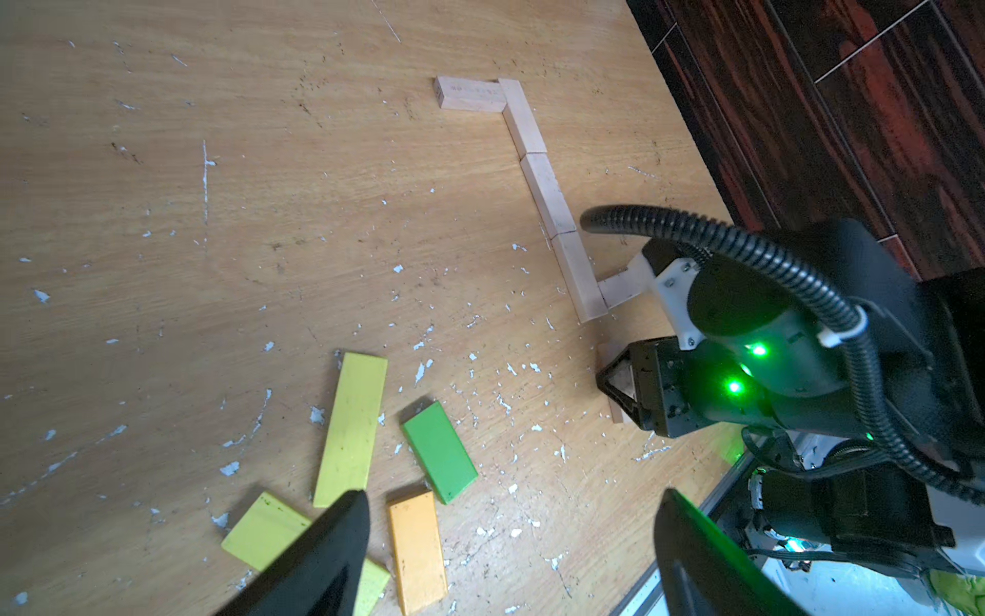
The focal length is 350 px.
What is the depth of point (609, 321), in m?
0.379
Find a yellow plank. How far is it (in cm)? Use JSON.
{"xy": [351, 426], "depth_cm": 22.4}
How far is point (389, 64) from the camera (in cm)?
33.5
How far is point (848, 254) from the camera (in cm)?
13.7
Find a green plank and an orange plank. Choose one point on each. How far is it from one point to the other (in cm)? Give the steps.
Green plank: at (439, 454), depth ≈ 24.2 cm
Orange plank: at (418, 551), depth ≈ 22.2 cm
Gap across the image ≈ 5.1 cm
Depth gap = 24.2 - 22.2 = 2.0 cm
Distance = sqrt(gap across the image^2 + depth gap^2) = sqrt(5.1^2 + 2.0^2) = 5.5 cm
